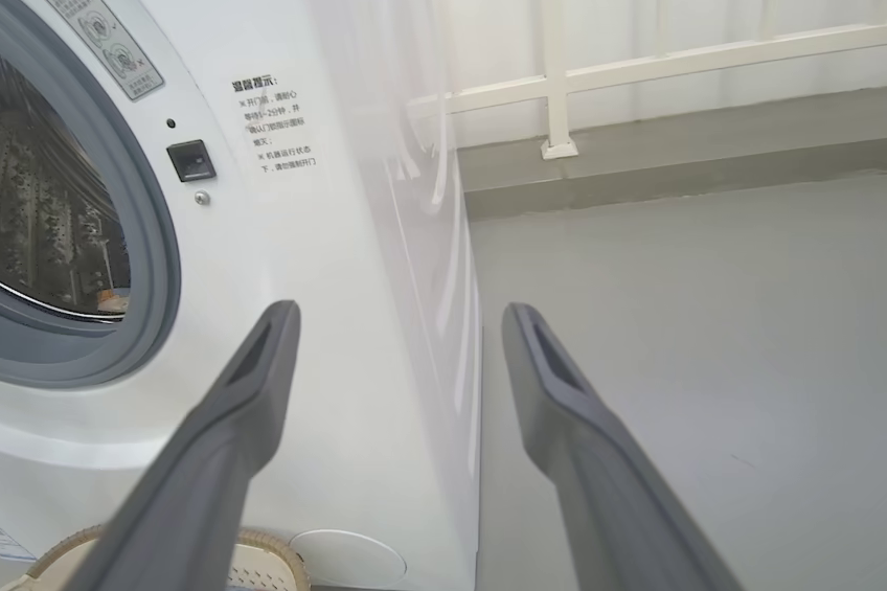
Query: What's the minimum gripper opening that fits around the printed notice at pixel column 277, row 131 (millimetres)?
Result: 34
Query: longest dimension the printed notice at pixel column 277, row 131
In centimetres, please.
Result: 4.9
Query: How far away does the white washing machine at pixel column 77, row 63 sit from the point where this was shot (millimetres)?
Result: 272
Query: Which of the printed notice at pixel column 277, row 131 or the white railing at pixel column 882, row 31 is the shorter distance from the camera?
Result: printed notice
